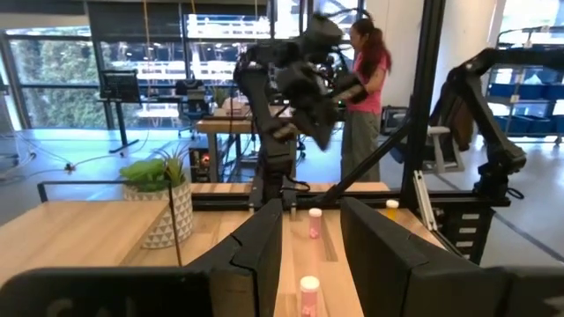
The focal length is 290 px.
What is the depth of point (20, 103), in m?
4.011
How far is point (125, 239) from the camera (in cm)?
35.4
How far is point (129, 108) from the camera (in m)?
3.862
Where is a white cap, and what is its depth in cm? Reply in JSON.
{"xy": [308, 282], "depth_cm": 40.6}
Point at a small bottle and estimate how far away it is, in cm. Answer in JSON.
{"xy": [315, 212], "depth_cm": 62.7}
